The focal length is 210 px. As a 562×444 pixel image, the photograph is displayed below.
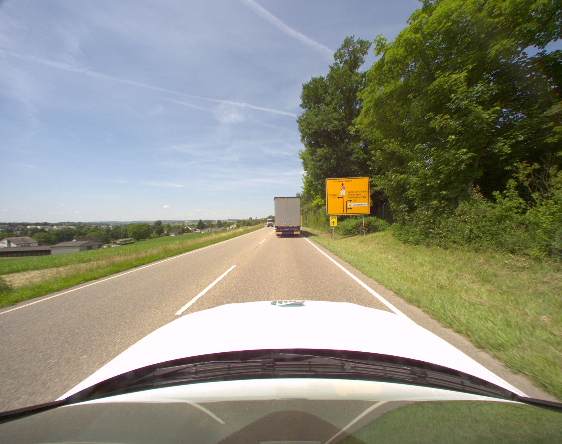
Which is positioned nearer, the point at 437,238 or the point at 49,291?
the point at 49,291

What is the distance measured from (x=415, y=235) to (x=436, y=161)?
12.0 ft

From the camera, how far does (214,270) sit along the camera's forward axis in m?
6.75

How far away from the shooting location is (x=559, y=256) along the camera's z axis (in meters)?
5.32

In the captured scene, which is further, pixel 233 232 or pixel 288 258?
pixel 233 232

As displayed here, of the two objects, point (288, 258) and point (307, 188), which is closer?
point (288, 258)

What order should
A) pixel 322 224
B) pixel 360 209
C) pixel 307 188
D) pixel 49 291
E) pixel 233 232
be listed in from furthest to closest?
pixel 307 188 > pixel 233 232 > pixel 322 224 > pixel 360 209 > pixel 49 291

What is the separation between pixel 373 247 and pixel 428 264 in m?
4.40

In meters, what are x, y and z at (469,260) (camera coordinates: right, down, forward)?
(5.91, 1.26, 6.74)

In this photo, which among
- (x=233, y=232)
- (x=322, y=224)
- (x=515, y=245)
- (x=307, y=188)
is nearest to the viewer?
(x=515, y=245)

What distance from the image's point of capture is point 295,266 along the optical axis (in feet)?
23.6

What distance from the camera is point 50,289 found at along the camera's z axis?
556cm

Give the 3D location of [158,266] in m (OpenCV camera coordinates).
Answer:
(-4.99, 1.79, 8.32)

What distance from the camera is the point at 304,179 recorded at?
125 feet

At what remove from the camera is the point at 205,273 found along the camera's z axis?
6.46 meters

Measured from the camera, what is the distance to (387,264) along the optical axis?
690cm

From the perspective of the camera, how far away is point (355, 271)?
21.1 feet

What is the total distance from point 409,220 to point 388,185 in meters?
2.33

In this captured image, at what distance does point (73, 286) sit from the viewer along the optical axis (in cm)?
595

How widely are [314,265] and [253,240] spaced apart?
12.2 m

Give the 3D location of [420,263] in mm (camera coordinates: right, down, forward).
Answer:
(4495, 1411, 6974)

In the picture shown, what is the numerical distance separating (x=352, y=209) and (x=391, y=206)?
3.36 meters

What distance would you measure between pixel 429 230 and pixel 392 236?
14.9 feet
